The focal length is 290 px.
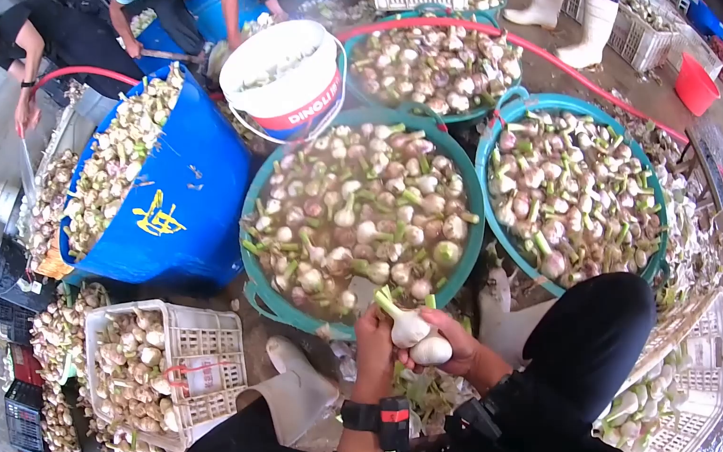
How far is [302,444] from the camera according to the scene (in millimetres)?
595

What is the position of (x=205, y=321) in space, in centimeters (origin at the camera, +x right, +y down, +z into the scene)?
(-39.1, 23.4, 62.9)

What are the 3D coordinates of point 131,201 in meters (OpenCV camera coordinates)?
(-0.439, -0.058, 0.431)

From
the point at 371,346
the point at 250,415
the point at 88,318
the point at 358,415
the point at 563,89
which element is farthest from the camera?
the point at 563,89

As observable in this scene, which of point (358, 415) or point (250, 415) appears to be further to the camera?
point (250, 415)

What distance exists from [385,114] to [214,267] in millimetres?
597

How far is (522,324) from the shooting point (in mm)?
409

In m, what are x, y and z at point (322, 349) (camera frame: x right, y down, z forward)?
(-0.097, 0.315, 0.694)

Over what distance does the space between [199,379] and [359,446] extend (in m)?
0.470

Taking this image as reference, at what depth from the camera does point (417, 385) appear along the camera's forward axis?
0.534 m

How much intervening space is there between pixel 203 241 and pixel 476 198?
629 millimetres

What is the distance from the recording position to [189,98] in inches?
21.42

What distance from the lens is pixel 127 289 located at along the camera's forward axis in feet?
2.670

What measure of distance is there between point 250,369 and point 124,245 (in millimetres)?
471

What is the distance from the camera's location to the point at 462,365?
330 millimetres

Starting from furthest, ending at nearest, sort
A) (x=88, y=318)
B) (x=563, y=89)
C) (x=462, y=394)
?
(x=563, y=89)
(x=88, y=318)
(x=462, y=394)

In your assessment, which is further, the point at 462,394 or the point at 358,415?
the point at 462,394

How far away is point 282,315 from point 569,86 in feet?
3.952

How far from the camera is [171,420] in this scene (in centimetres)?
41.6

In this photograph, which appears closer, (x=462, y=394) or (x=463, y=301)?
(x=462, y=394)

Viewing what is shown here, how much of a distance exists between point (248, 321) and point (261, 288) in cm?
23.8

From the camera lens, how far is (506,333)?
43.8 cm

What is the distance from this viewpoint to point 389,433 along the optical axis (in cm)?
27.7
